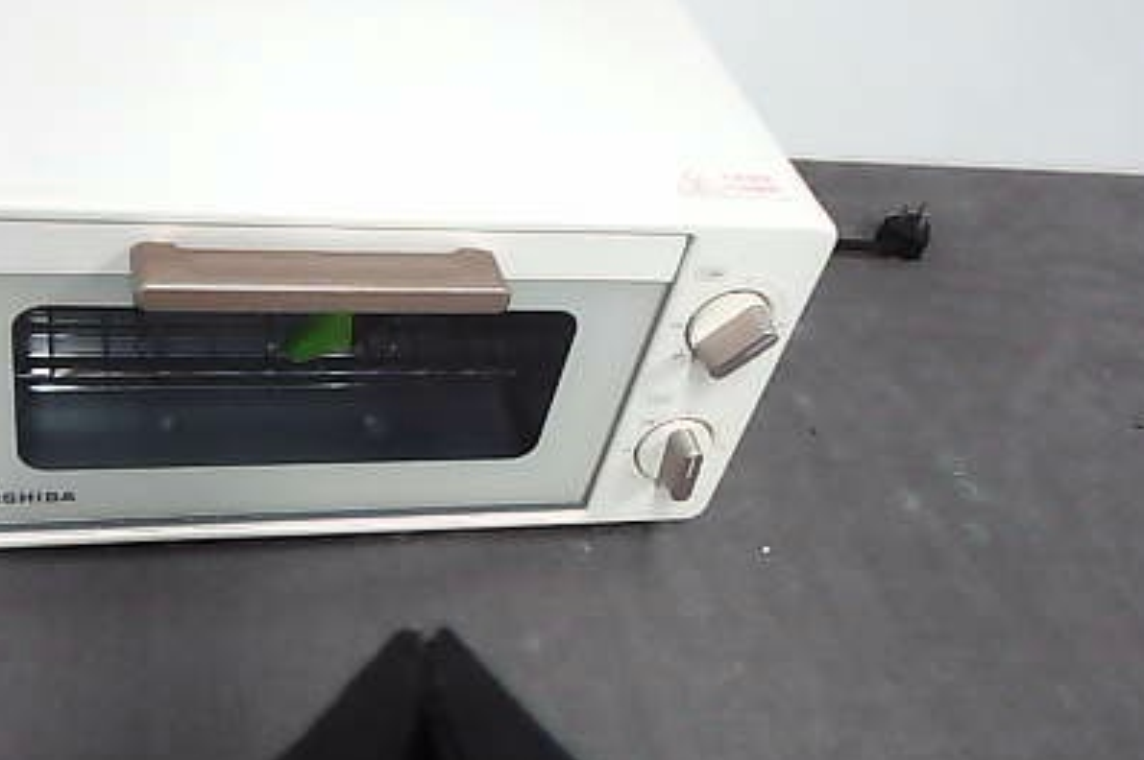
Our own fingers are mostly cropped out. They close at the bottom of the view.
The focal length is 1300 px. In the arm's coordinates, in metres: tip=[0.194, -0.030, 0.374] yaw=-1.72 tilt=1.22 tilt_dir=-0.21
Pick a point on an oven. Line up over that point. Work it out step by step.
Oven: pixel (347, 269)
Spot straight below the gripper: below the picture
Error right in the picture ≈ 0.001 m
Error up in the picture ≈ 0.313 m
Picture right, in the arm's axes = (cos(yaw), sin(yaw)) = (cos(-1.72), sin(-1.72)) = (-0.149, -0.989)
Picture up, in the arm's axes = (-sin(yaw), cos(yaw)) = (0.989, -0.149)
Move = error right × picture right + error up × picture up = 0.001 × (-0.149, -0.989) + 0.313 × (0.989, -0.149) = (0.309, -0.048) m
Target = tip + move = (0.194, -0.030) + (0.309, -0.048) = (0.503, -0.078) m
Length of the move = √(0.309² + (-0.048)²) = 0.313 m
Already lined up (within 0.02 m)? 0.313 ≥ 0.02, so no
